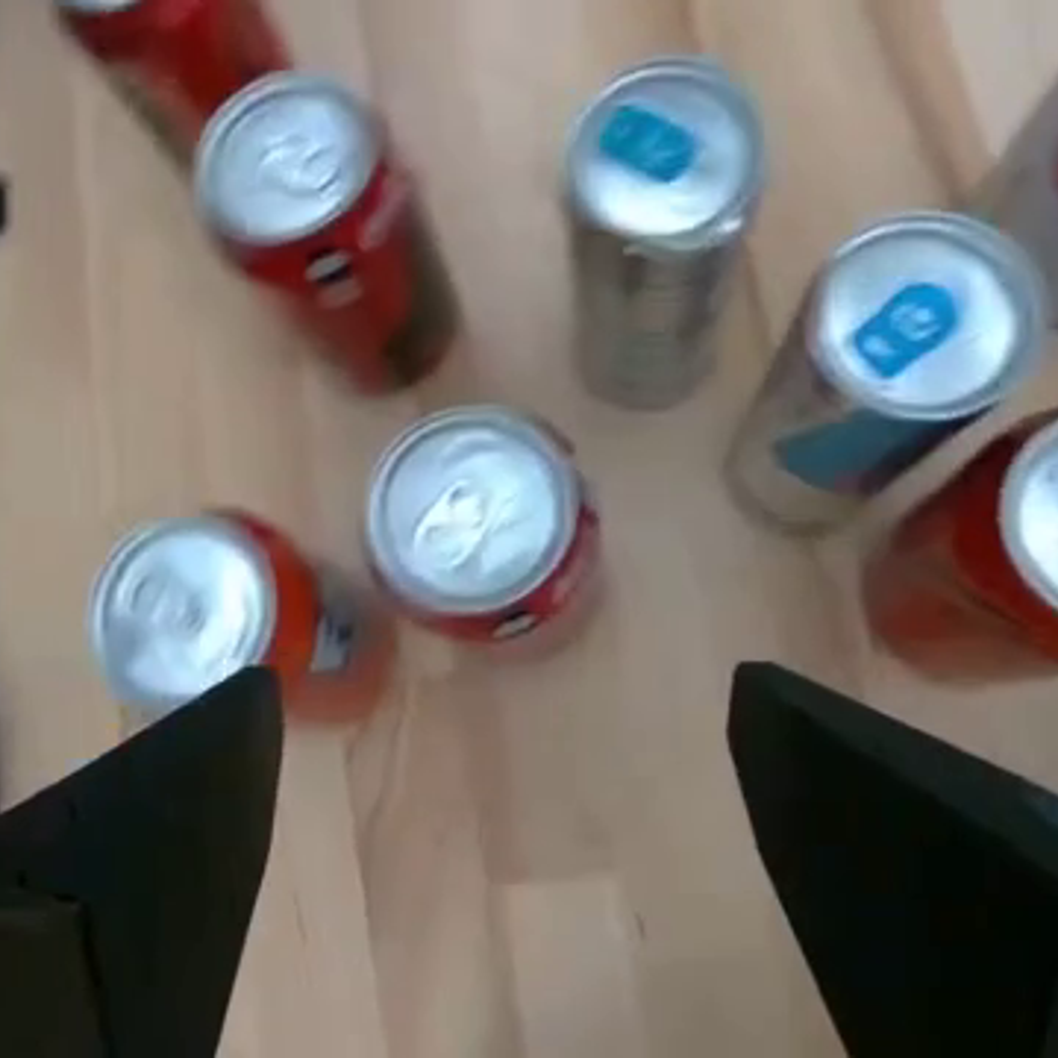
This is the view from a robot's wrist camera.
estimated width of the red can at <301, 180>: 52 millimeters
the red can at <301, 180> depth (from camera): 273 millimeters
the orange can at <216, 601> observed depth: 253 millimeters
the silver can at <665, 177> depth value: 240 millimeters
